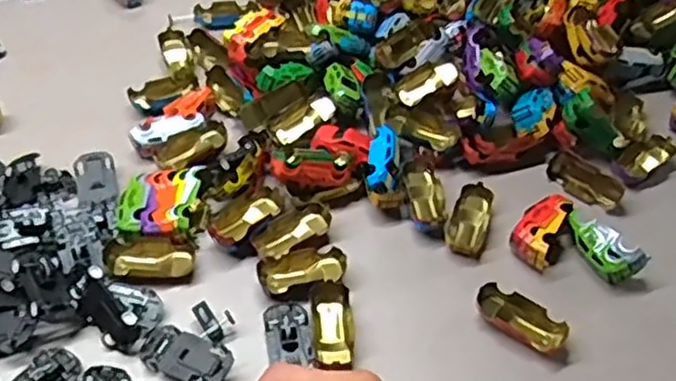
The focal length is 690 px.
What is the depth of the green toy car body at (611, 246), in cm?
52.8
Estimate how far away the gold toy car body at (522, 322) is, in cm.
49.0
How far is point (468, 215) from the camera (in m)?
0.54
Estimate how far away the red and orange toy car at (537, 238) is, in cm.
53.9
